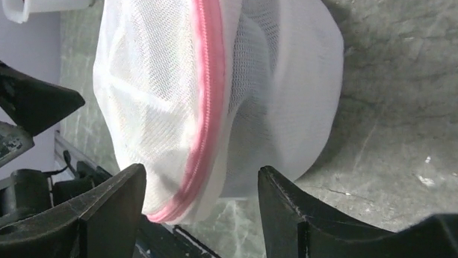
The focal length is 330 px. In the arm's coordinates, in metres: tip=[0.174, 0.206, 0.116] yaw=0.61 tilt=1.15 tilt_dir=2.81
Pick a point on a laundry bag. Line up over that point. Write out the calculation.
Laundry bag: pixel (218, 63)
Going straight down, the gripper lands at: (226, 168)
Error right in the image ≈ 0.026 m, ignoring height (the point only appears left of the landing spot because of the viewpoint)
Error up in the image ≈ 0.044 m
Image right, in the arm's axes = (cos(yaw), sin(yaw)) = (cos(0.61), sin(0.61)) = (0.820, 0.573)
Image up, in the arm's axes = (-sin(yaw), cos(yaw)) = (-0.573, 0.820)
Move = error right × image right + error up × image up = 0.026 × (0.820, 0.573) + 0.044 × (-0.573, 0.820) = (-0.004, 0.051) m
Goal = tip + move = (0.174, 0.206) + (-0.004, 0.051) = (0.170, 0.257) m
Distance to move = √((-0.004)² + 0.051²) = 0.051 m
Already lined up (within 0.02 m)? 0.051 ≥ 0.02, so no
